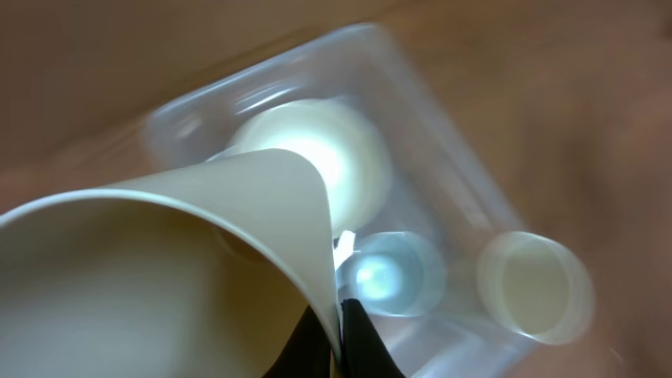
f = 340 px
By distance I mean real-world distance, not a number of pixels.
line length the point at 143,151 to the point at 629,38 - 89.7 centimetres
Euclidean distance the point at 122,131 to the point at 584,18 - 84.5 centimetres
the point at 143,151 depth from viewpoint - 46.7 centimetres
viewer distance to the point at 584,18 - 66.1 centimetres
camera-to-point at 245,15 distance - 54.7 centimetres
